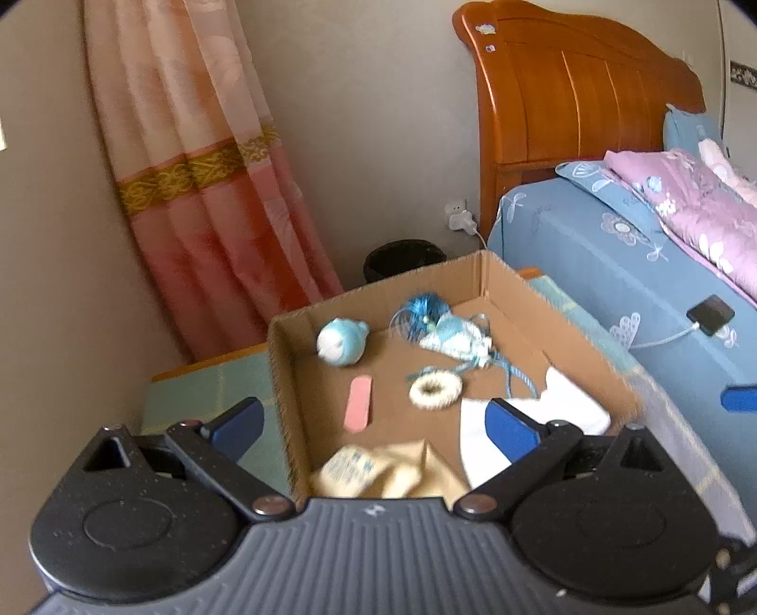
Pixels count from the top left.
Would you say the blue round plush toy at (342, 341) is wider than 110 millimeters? No.
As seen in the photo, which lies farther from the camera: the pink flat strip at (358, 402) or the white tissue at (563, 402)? My answer is the pink flat strip.
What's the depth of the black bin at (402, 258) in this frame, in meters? Depth: 1.166 meters.
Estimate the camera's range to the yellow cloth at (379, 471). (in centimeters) Somewhere near 22.9 centimeters.
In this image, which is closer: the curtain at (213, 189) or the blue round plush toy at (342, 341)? Closer: the blue round plush toy
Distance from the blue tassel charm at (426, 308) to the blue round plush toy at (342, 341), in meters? Estimated: 0.101 meters.
